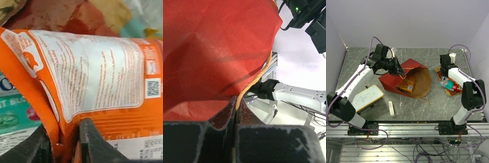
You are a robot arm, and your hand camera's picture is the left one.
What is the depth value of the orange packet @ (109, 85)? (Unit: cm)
~15.1cm
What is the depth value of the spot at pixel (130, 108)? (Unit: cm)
~16.0cm
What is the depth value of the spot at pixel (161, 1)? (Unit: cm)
~29.7cm
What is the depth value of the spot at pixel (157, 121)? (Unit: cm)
~16.7cm
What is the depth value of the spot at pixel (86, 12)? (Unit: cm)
~20.3cm
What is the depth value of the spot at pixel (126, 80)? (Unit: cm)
~15.9cm
